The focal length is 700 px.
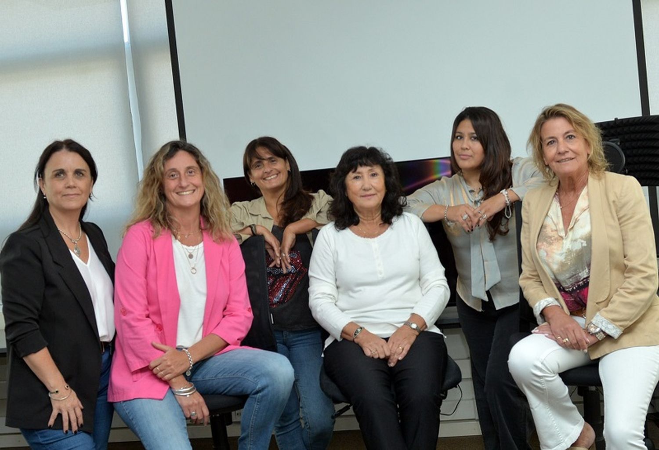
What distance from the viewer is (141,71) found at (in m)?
3.89

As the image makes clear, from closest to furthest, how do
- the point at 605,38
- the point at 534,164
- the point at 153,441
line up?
the point at 153,441 → the point at 534,164 → the point at 605,38

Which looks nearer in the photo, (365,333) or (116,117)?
(365,333)

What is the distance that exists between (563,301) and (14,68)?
3164 mm

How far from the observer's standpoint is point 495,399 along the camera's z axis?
258 centimetres

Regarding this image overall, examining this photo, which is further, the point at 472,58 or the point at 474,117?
the point at 472,58

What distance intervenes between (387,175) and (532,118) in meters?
1.19

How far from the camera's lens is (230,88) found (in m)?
3.83

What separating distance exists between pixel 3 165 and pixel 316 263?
2154 millimetres

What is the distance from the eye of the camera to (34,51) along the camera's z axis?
12.8 feet

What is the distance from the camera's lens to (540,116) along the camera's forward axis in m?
2.58

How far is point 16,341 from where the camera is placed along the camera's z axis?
221cm

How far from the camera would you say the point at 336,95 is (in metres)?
3.76

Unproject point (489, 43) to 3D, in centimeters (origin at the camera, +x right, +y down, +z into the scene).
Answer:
(83, -94, 365)

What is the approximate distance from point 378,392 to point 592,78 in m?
2.14

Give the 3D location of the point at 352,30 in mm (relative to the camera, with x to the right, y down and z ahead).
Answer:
(123, -1032, 3744)

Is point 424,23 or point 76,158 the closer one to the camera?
point 76,158

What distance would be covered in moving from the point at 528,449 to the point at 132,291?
1537mm

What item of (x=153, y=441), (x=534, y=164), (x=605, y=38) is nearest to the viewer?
(x=153, y=441)

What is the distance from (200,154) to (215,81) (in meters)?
1.27

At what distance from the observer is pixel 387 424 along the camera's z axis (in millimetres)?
2350

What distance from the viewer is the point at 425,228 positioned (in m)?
2.80

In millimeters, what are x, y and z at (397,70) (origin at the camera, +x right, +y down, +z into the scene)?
(360, -814, 3711)
